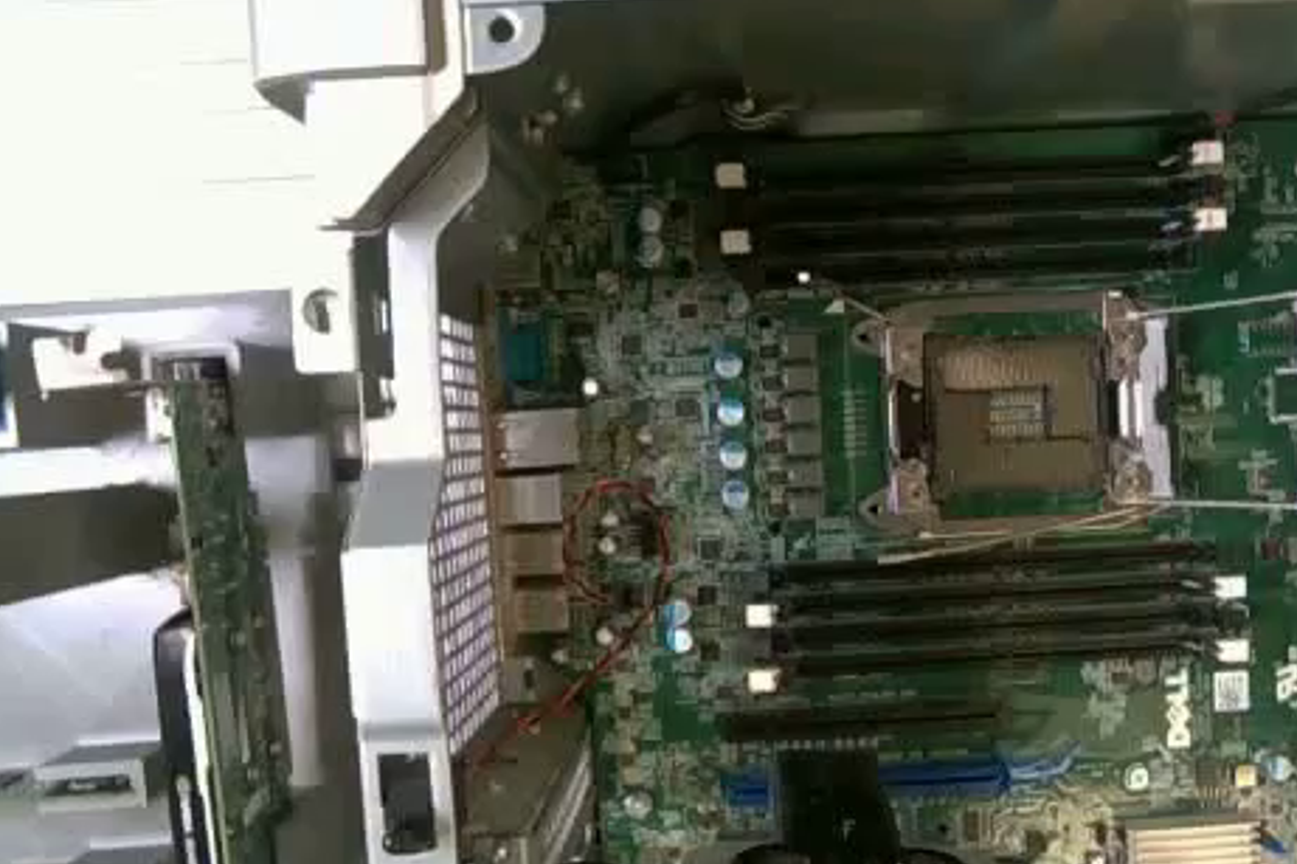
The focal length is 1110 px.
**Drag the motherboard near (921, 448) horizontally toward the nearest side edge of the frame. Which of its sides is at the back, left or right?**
left

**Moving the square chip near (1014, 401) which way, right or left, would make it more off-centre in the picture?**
right

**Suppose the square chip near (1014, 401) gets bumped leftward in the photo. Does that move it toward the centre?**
yes

